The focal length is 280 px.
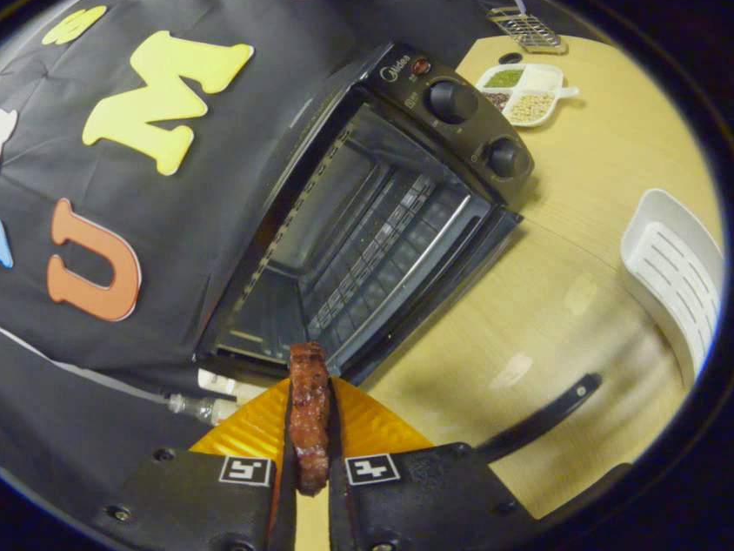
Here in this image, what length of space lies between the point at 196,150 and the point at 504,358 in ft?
1.979

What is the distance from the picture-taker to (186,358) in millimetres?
585

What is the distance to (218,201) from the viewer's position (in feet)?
1.557

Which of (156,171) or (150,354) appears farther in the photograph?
(150,354)

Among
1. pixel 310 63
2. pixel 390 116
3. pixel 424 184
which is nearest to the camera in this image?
pixel 390 116

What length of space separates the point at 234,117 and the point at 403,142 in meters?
0.410

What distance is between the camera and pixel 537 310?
0.203 m

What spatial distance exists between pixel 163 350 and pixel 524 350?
0.749 metres

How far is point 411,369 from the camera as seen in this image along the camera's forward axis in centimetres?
27.9

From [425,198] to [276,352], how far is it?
242 millimetres

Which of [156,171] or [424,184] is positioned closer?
[424,184]

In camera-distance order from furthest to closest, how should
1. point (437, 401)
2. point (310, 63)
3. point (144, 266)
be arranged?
1. point (144, 266)
2. point (310, 63)
3. point (437, 401)

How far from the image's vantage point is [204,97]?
0.367 meters

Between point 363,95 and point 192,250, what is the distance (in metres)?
0.511

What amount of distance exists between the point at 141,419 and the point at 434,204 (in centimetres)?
86.4

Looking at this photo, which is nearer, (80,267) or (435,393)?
(435,393)

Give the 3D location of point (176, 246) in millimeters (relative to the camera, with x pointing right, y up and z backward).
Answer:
(-388, 69, -480)

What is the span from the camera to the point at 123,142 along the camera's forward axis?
1.120ft

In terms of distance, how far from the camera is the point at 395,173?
0.361 m

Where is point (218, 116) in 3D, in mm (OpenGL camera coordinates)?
(-266, 357, -398)

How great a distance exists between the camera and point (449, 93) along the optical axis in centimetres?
14.2

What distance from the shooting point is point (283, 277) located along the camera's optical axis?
416mm

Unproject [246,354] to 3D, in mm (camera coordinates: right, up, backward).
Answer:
(-106, -84, -227)
